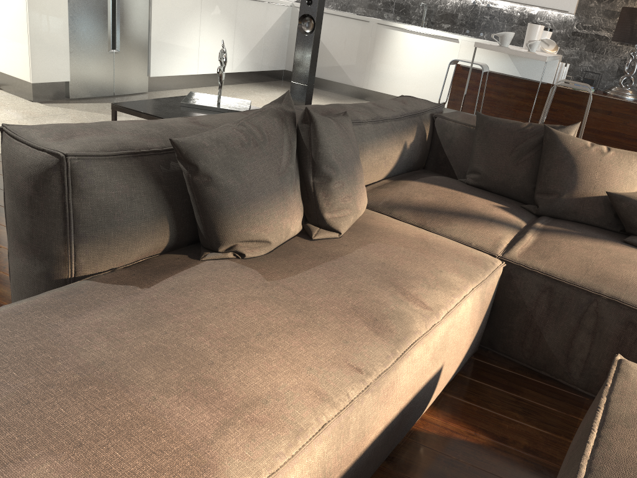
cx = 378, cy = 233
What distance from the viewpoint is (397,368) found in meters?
1.23

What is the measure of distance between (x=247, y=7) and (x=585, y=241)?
5392 millimetres

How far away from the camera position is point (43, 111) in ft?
13.0

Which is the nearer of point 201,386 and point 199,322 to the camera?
point 201,386

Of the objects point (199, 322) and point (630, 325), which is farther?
point (630, 325)

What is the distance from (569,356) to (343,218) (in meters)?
0.89

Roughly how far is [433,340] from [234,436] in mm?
627

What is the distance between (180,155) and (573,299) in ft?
4.18

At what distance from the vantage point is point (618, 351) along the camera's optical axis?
5.70 feet

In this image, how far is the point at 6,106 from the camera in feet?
12.8

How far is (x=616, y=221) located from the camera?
86.9 inches

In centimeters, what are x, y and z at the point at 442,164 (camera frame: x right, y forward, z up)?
(32, 277, 35)

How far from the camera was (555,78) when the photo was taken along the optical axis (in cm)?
639

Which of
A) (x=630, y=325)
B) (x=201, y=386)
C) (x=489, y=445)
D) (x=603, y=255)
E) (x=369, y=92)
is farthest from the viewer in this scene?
(x=369, y=92)

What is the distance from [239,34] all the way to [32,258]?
17.8 ft

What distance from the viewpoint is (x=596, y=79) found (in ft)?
22.1

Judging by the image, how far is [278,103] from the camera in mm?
1643

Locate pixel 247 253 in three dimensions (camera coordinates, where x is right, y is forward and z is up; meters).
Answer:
(-0.35, 1.44, -0.05)

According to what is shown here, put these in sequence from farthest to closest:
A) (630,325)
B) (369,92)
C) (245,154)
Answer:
1. (369,92)
2. (630,325)
3. (245,154)

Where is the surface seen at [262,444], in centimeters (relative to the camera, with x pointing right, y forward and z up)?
(-19, 91, -35)

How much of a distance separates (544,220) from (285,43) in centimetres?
586

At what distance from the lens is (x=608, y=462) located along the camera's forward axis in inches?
40.3
